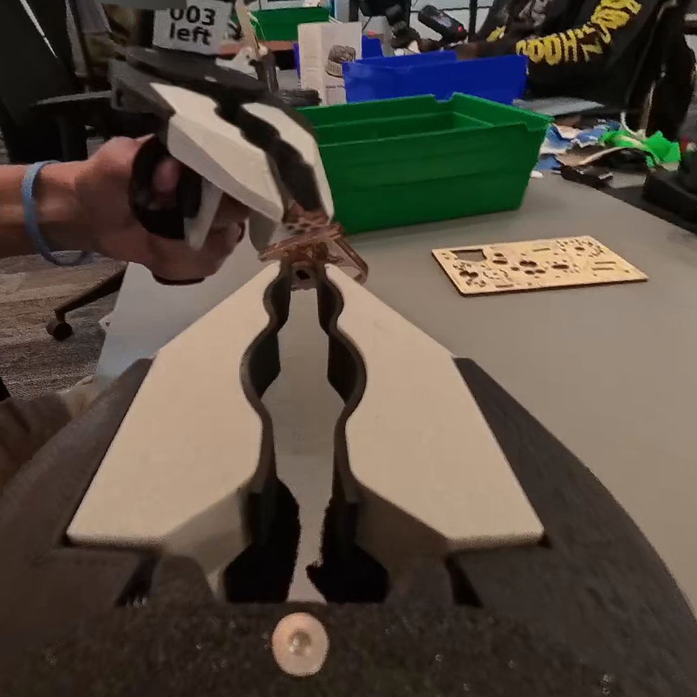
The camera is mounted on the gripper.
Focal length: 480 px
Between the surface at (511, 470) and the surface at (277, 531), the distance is 187 millimeters.
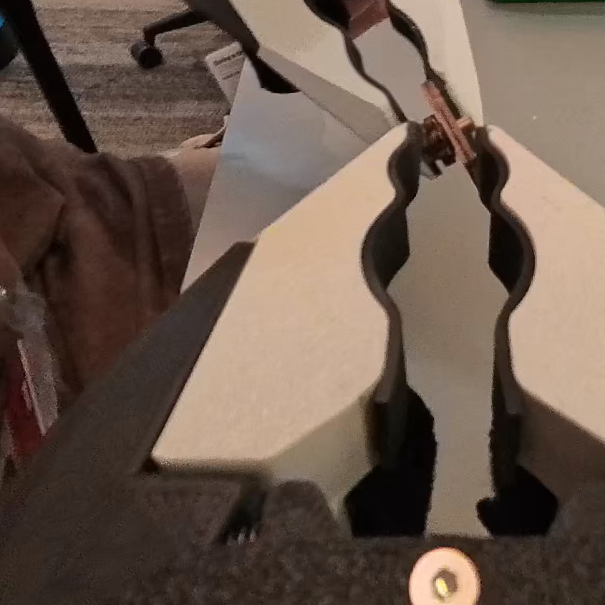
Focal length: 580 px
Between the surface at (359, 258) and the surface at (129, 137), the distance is 1419 millimeters.
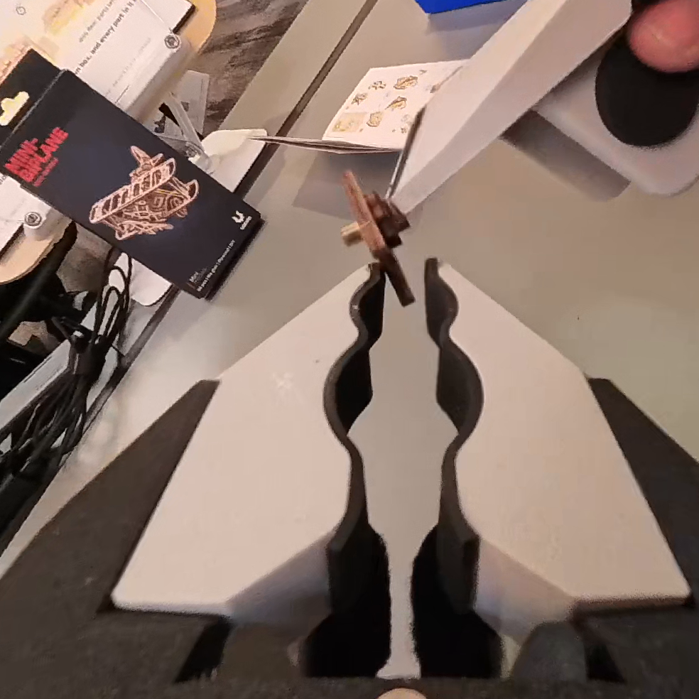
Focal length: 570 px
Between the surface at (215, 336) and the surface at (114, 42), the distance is 271 millimeters.
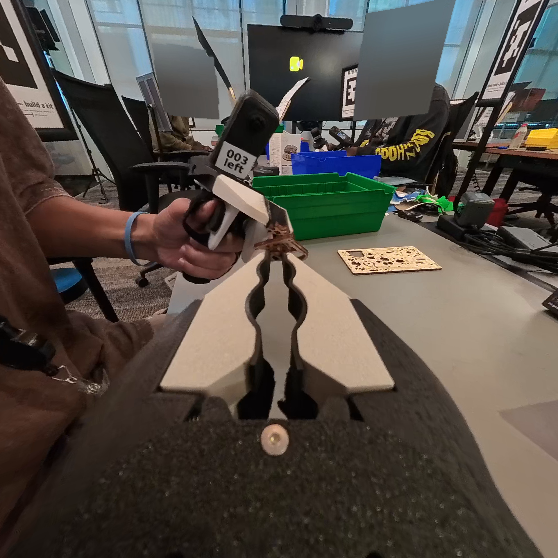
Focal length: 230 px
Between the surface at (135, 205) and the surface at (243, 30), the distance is 4502 millimeters.
